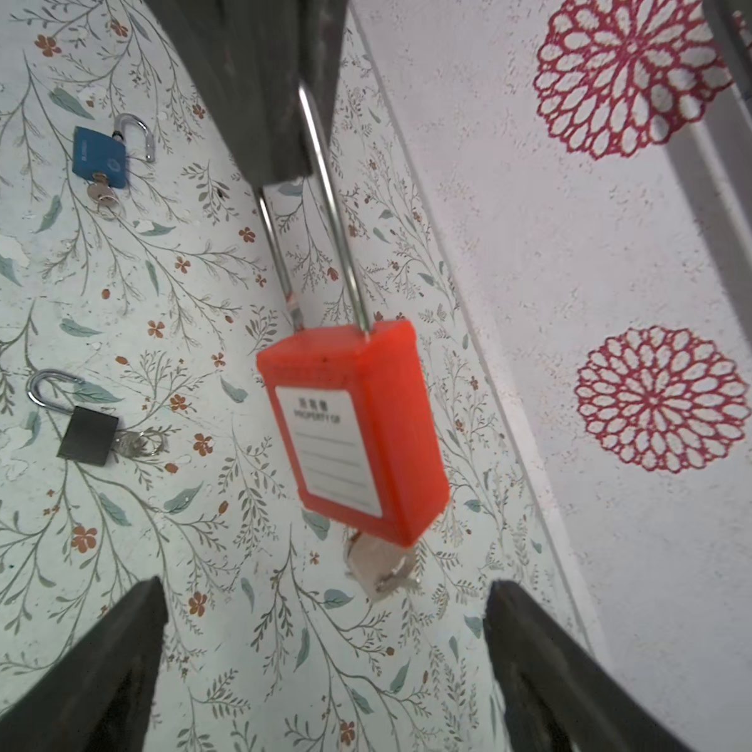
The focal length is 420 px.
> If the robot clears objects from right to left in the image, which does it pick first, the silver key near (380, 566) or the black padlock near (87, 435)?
the silver key
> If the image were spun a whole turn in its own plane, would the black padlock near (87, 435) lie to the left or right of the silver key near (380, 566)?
left
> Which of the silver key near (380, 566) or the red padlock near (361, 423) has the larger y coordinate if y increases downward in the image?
the silver key
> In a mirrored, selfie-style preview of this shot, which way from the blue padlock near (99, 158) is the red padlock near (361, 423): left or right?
left
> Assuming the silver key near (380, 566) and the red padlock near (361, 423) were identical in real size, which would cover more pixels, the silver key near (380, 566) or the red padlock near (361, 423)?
the red padlock
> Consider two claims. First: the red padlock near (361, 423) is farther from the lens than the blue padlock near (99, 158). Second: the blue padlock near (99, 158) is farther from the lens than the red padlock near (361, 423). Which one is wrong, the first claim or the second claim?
the first claim
